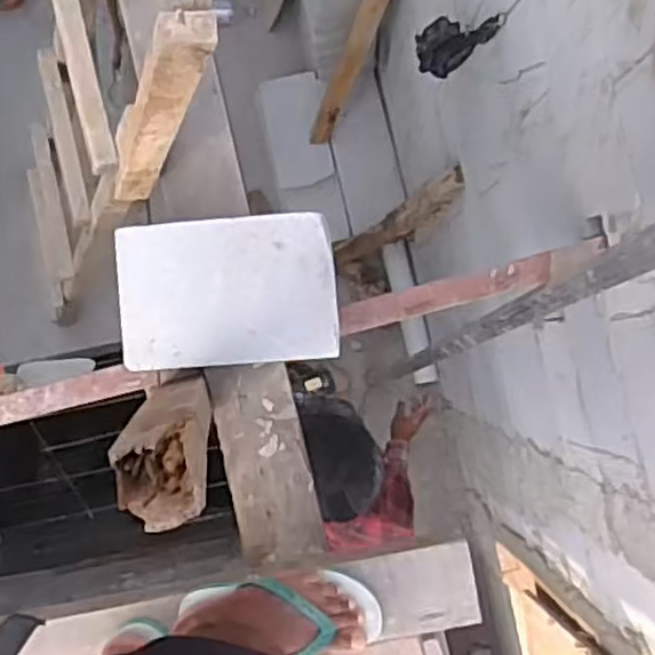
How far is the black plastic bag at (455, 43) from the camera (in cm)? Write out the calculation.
Opposite edges: (431, 77), (503, 13)
True size ≈ 17.9 cm
Apparent size = √((503 − 431)² + (77 − 13)²) = 96 px
Focal length ≈ 820 px
Distance = focal length × true size / apparent size = 820 × 17.9 / 96 = 152.9 cm
